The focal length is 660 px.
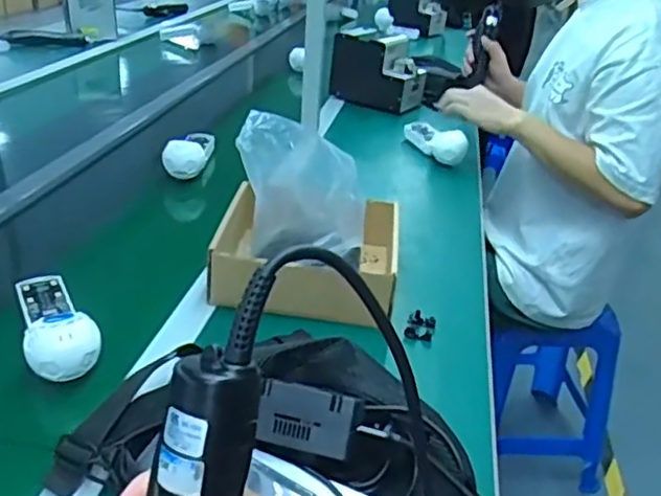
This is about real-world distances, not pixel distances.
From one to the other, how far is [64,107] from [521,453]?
1.534 m

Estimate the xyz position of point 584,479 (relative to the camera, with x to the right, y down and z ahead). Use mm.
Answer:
(563, 515, 1473)

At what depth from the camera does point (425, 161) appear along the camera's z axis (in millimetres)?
1197

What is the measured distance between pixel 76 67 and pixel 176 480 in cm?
185.7

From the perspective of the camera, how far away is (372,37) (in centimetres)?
150.6

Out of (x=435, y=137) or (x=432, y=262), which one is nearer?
(x=432, y=262)

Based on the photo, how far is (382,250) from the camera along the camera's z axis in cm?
84.8

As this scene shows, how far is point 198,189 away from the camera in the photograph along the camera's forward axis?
1.083 m

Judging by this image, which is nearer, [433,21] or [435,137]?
[435,137]

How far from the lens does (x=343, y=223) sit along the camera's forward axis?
70.7 centimetres

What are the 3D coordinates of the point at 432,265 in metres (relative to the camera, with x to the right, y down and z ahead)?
(0.138, 0.023, 0.895)

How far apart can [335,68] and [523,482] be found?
40.16 inches

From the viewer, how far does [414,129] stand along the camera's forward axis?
4.194 feet

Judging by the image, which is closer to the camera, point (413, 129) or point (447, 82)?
point (413, 129)

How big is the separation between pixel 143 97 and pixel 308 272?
1.585 metres

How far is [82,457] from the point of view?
48.9cm

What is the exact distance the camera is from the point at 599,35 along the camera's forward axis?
1125mm

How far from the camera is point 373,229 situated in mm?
856

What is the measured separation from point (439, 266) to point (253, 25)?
2.075 m

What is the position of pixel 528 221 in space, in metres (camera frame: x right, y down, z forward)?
(0.387, -0.052, 1.293)

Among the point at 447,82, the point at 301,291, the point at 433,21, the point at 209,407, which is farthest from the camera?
the point at 433,21

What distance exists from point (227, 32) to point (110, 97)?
911 millimetres

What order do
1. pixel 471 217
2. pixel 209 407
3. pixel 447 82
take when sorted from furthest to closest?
pixel 447 82 > pixel 471 217 > pixel 209 407
